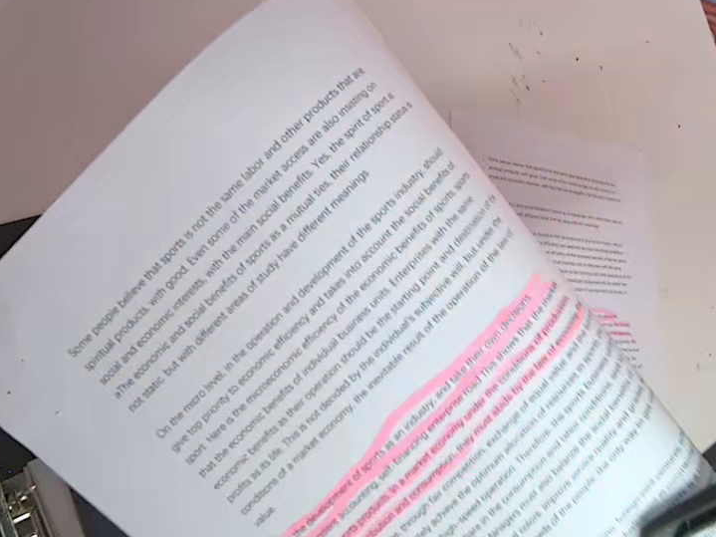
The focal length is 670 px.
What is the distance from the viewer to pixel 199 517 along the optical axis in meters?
0.249

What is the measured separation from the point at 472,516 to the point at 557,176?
1.095 feet

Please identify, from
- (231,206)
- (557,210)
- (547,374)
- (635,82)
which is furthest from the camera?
(635,82)

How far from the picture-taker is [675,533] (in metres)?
0.247

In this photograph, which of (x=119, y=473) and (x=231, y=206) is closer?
(x=231, y=206)

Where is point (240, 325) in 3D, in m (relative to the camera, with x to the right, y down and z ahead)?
(-0.035, 0.016, 0.234)

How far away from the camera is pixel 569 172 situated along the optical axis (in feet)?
1.730

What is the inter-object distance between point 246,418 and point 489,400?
0.083 metres

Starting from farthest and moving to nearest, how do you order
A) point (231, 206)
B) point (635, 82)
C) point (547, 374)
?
1. point (635, 82)
2. point (547, 374)
3. point (231, 206)

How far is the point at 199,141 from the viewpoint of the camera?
0.217 meters

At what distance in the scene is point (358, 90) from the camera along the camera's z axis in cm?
22.7

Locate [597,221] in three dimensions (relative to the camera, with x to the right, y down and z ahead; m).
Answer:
(0.203, -0.036, 0.532)

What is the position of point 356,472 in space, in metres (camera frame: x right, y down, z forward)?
(0.002, 0.065, 0.242)

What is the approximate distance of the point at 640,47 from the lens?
1.966 feet

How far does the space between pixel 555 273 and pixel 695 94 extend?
1.629 feet

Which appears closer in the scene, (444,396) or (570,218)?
(444,396)

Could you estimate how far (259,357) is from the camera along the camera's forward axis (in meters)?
0.236

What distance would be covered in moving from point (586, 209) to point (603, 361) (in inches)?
12.05

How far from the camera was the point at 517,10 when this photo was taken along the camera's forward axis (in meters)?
0.531

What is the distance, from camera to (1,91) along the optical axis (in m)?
0.370

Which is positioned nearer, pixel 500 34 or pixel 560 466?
pixel 560 466

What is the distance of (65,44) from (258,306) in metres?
0.227

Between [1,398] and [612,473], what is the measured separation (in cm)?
20.8
